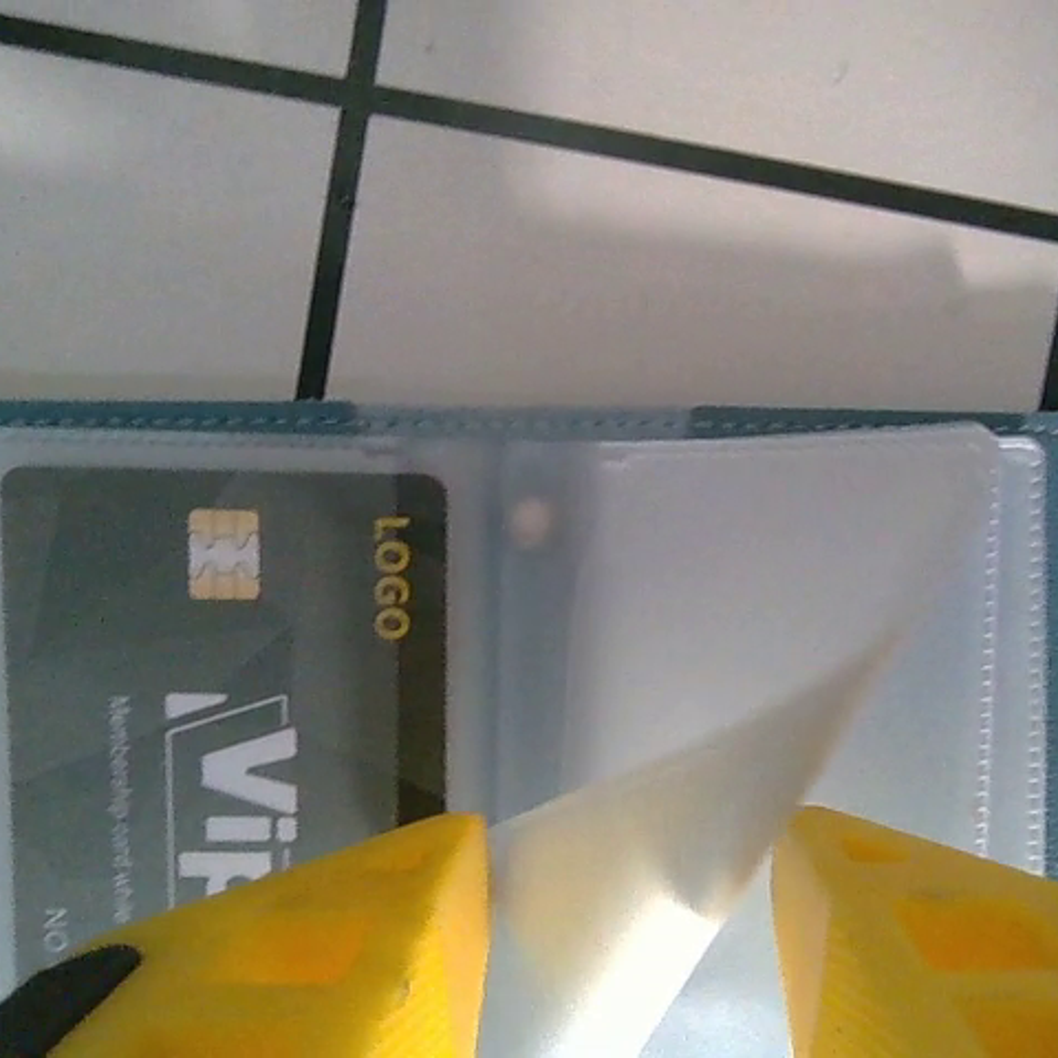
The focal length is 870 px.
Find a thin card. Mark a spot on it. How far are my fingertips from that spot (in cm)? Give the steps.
Where the fingertips would meet: at (629, 859), depth ≈ 9.3 cm
Thin card: at (225, 638), depth ≈ 11.2 cm
Ahead = object depth - fingertip depth = 11.2 - 9.3 = 1.9 cm
Right of the fingertips ≈ -5.2 cm
Down from the fingertips ≈ -2.2 cm
Straight-line distance = √(ahead² + right² + down²) = √(1.9² + (-5.2)² + (-2.2)²) = 6.0 cm
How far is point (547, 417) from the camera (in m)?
0.12
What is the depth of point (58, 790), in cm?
11.4
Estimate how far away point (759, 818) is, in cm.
9.8
